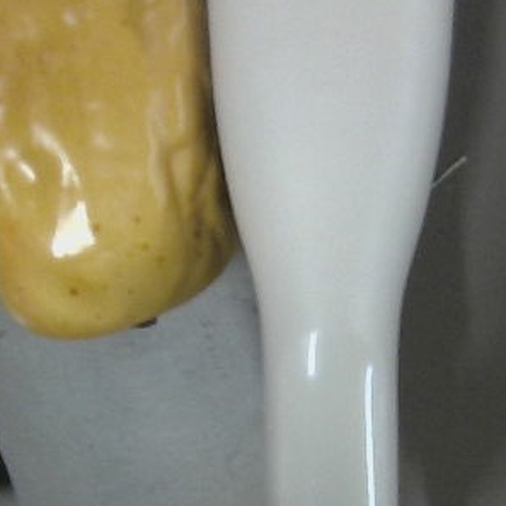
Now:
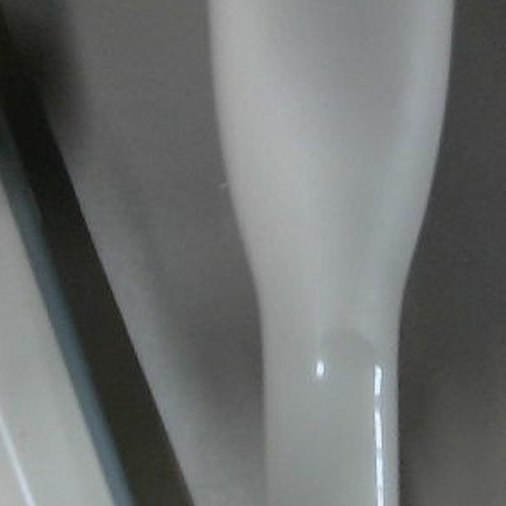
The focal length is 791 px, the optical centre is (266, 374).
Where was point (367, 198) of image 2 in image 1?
moved
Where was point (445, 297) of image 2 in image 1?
hidden
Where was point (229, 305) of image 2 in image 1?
hidden
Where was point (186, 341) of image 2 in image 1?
hidden
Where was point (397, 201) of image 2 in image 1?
moved
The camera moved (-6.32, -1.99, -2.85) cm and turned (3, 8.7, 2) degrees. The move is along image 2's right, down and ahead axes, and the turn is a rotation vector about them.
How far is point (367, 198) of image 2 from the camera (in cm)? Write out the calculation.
Same point in image 1: it moved, so can't triangulate
Depth by eye ~ 12.0 cm
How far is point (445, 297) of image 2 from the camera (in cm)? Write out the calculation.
Same point in image 1: hidden, so can't triangulate
Depth by eye ~ 20.5 cm
